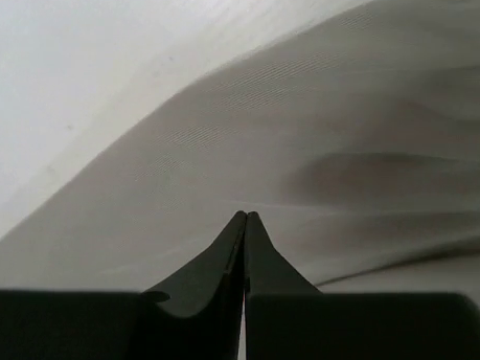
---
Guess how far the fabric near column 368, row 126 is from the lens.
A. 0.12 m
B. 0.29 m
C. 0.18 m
C.
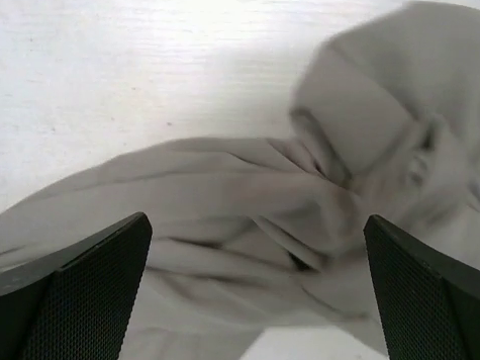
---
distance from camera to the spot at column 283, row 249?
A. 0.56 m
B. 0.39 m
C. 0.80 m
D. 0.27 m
D.
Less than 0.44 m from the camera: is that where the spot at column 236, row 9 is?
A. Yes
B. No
A.
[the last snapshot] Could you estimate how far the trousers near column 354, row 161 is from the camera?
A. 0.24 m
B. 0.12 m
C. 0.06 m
A.
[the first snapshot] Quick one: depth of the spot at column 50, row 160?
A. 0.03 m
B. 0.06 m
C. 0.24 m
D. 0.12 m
C.
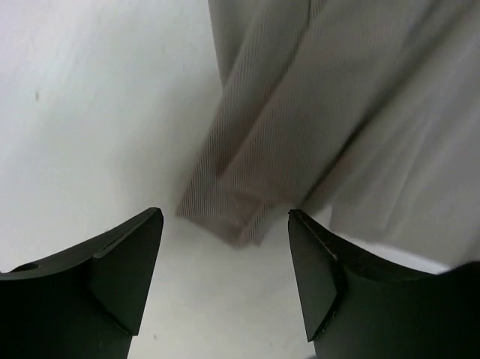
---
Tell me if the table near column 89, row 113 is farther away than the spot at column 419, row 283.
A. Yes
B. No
A.
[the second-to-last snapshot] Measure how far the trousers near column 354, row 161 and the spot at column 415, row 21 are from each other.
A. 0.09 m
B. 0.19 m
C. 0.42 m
A.
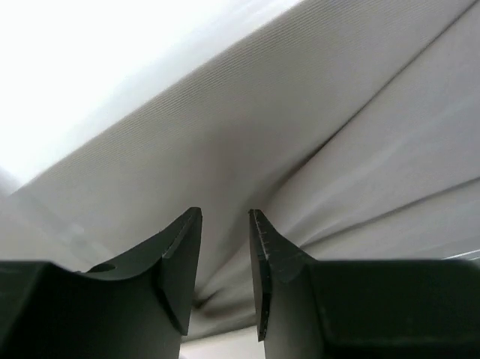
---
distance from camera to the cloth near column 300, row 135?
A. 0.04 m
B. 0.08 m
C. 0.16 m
C.
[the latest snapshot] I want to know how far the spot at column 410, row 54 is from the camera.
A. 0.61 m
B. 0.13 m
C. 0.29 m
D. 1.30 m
B.
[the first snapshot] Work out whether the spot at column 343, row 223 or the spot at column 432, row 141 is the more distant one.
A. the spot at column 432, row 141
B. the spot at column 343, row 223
B.
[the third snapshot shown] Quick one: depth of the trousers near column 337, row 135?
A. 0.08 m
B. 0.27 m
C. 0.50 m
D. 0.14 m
D.
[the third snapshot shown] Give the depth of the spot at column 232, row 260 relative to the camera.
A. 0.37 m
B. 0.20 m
B.
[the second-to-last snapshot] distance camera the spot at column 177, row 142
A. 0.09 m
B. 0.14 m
B.
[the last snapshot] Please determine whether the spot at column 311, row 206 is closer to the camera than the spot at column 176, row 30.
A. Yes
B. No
B.
